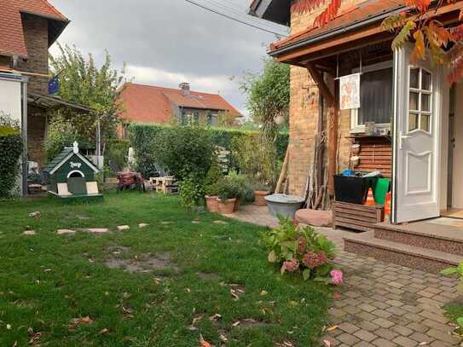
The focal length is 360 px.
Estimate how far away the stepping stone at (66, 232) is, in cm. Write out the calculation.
Edges: (56, 231), (75, 231)
Real span ≈ 29.0 cm
Apparent span = 75 - 56 = 19 px
Distance = focal length × real span / apparent span = 360 × 29.0 / 19 = 549.5 cm
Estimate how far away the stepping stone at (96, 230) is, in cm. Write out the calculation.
Edges: (86, 230), (109, 230)
Real span ≈ 36.4 cm
Apparent span = 109 - 86 = 23 px
Distance = focal length × real span / apparent span = 360 × 36.4 / 23 = 569.7 cm
